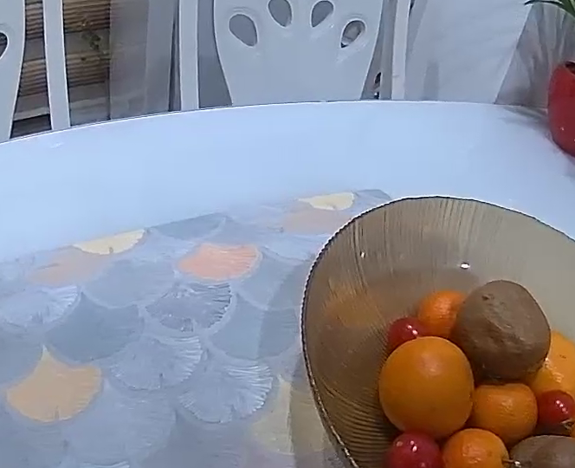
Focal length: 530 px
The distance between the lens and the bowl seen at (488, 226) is 0.37 meters.
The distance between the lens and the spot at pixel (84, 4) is 1.48 meters.
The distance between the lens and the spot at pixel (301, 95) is 0.80 meters.
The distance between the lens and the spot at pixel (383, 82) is 0.85 meters.
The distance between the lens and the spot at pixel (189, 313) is 0.33 meters.
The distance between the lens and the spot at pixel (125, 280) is 0.35 meters.
